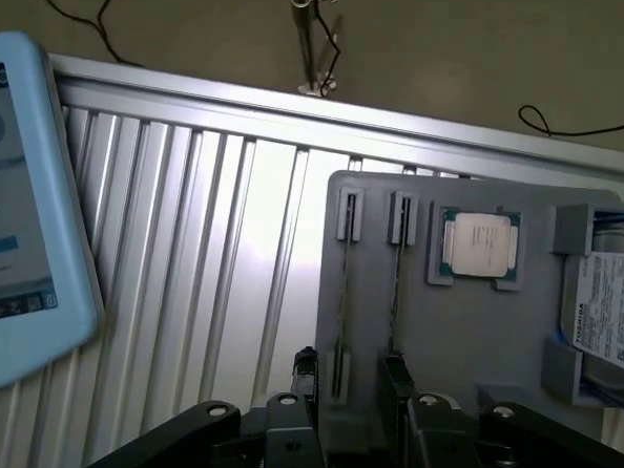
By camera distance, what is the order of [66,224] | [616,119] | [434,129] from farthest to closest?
[616,119] → [434,129] → [66,224]

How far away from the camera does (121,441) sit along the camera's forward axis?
11.97 inches

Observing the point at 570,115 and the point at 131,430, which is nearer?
the point at 131,430

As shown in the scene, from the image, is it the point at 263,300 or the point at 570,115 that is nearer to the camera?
the point at 263,300

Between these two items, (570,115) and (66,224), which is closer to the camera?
(66,224)

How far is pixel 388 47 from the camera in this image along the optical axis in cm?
112.7

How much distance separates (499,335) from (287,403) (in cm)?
23.0

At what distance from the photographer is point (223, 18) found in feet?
3.758

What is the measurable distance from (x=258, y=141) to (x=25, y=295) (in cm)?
18.9

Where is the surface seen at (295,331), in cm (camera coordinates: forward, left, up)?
(30.0, 1.2, -7.1)

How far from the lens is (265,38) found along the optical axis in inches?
44.98

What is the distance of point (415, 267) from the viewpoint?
290 millimetres

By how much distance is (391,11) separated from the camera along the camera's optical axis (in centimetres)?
113.0

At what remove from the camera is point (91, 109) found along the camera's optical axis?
0.308 metres

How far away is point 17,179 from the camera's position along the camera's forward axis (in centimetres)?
26.8

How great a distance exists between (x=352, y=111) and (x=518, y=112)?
998 millimetres

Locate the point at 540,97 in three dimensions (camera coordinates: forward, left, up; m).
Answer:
(1.112, -0.617, 0.371)

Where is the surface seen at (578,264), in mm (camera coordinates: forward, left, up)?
(265, -173, -20)

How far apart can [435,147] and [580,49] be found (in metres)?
1.116

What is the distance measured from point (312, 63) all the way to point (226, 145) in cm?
40.5

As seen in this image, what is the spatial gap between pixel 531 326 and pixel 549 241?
0.061 m

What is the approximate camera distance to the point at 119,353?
1.000 feet

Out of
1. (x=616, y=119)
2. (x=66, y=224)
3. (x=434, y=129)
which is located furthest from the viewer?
(x=616, y=119)
